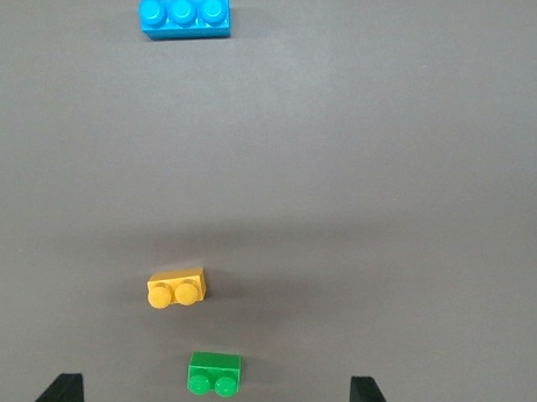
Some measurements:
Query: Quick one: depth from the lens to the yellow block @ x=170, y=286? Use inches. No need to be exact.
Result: Roughly 21 inches
